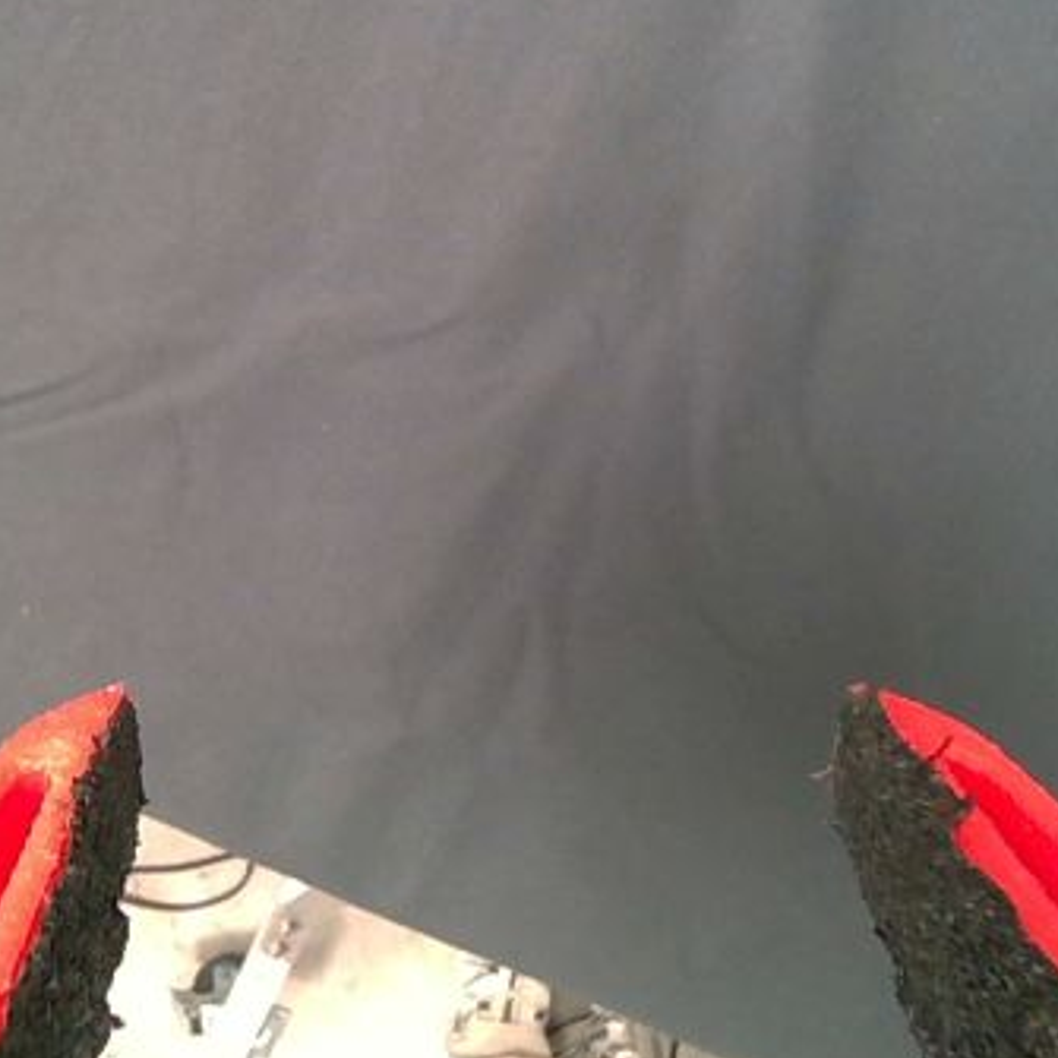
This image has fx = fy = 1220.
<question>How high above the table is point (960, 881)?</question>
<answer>It's 17.3 cm up.</answer>
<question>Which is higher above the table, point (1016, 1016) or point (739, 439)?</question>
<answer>Point (1016, 1016) is higher.</answer>
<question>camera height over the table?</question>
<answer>The camera is at 24.0 cm.</answer>
